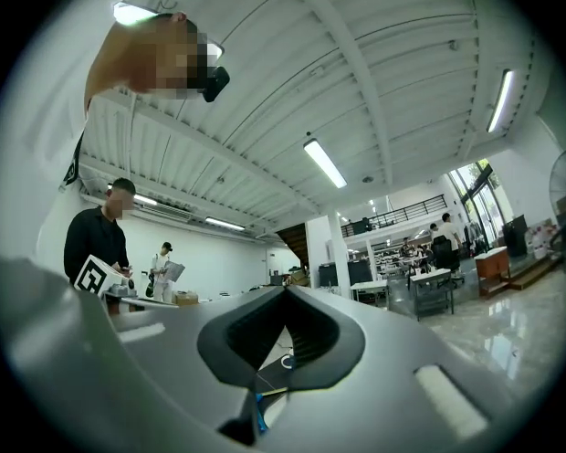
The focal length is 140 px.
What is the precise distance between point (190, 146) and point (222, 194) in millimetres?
1416

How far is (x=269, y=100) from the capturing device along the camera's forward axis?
121.9cm

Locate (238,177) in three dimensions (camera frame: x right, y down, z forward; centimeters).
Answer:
(-86.2, -94.3, 252.2)

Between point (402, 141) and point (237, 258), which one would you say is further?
point (237, 258)

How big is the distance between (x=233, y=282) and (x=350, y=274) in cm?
399.2

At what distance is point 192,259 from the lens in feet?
13.187

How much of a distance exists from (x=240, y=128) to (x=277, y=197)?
1.892m

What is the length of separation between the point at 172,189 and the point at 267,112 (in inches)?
105.58

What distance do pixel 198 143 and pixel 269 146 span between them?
1003mm

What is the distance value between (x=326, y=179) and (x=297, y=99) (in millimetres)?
1706

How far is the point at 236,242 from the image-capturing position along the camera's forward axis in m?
5.392

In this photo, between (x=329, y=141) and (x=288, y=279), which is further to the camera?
(x=288, y=279)

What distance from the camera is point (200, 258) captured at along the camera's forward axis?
4.225 meters

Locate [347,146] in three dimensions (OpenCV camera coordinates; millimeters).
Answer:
(1009, -1253, 1854)

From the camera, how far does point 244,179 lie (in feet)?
8.443

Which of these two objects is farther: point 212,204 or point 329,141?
point 212,204

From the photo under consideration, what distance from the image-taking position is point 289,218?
14.087ft

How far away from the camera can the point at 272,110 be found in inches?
52.41

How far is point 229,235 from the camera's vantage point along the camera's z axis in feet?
15.643

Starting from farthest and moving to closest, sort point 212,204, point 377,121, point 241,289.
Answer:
1. point 241,289
2. point 212,204
3. point 377,121

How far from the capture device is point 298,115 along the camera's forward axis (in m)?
1.406

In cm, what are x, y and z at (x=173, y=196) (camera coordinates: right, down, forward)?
(-246.4, -64.7, 262.2)

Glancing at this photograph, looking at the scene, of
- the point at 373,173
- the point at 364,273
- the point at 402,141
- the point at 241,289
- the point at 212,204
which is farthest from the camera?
the point at 241,289
